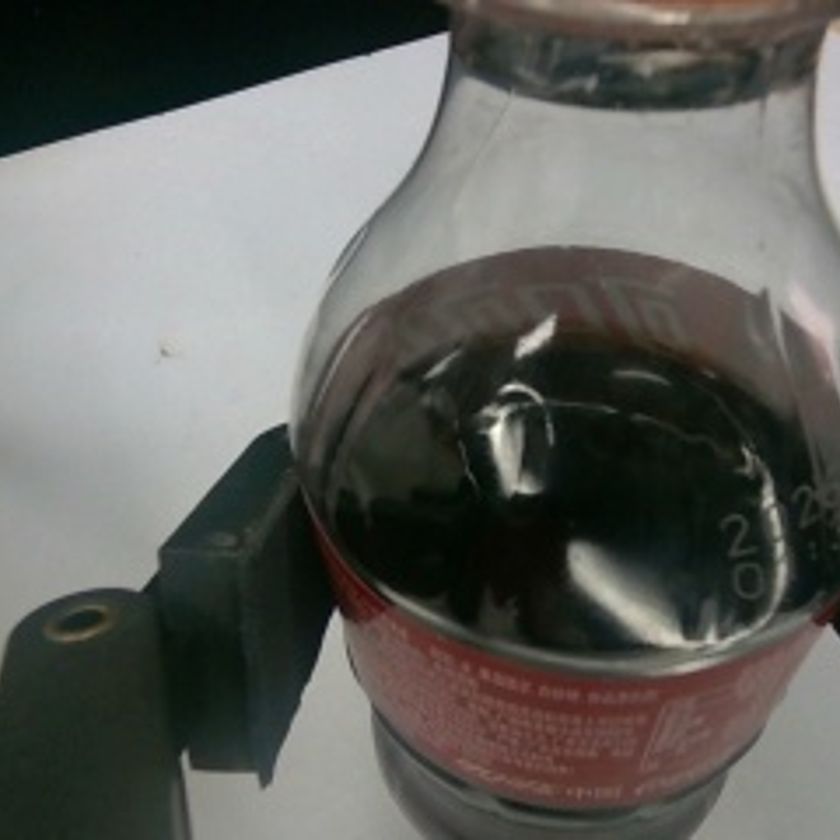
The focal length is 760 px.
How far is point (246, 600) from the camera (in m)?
0.071
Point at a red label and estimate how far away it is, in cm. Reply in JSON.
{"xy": [561, 740], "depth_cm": 7.3}
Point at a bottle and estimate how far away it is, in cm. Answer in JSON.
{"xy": [600, 442], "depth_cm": 6.5}
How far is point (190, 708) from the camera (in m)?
0.074
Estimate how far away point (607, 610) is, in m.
0.066
